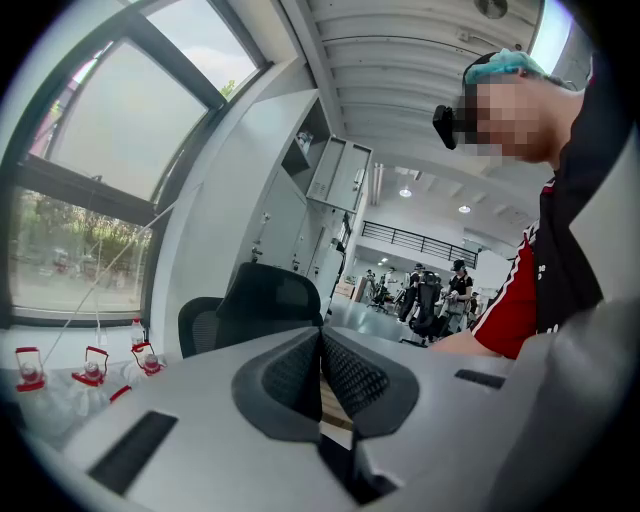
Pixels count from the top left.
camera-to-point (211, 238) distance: 47.8 cm
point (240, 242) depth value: 43.0 cm
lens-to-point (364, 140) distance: 177.2 cm
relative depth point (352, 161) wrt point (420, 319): -105.1 cm
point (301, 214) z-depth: 72.4 cm
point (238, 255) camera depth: 43.1 cm
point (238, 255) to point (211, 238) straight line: 16.2 cm
